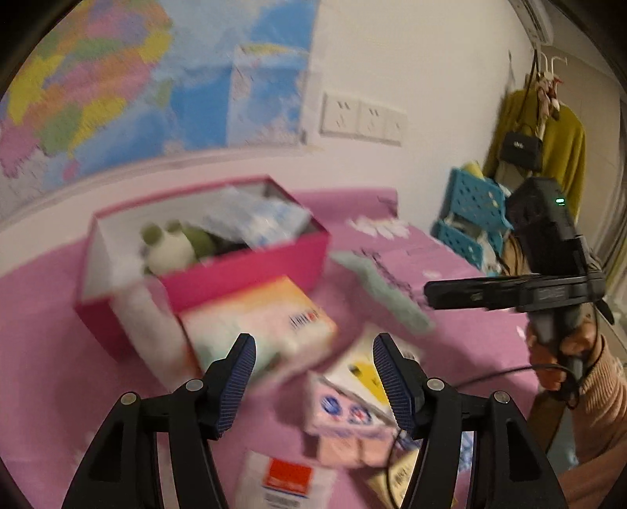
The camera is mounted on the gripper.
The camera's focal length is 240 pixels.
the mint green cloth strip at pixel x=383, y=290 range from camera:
34.4 centimeters
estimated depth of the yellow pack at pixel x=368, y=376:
19.5 centimeters
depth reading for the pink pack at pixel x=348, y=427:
15.4 centimeters
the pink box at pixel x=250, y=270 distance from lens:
22.9 centimeters
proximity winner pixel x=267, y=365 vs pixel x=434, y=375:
pixel x=267, y=365
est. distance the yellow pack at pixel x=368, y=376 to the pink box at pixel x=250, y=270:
14.7 centimeters
